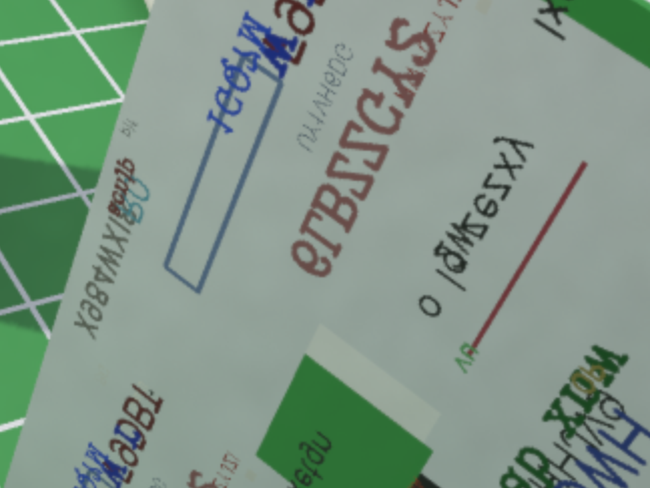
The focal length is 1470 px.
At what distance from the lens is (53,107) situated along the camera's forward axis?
0.627 meters

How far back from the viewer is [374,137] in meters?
0.273

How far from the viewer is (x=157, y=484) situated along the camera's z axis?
358 millimetres

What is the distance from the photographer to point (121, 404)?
35.1 cm

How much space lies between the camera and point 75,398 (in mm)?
360
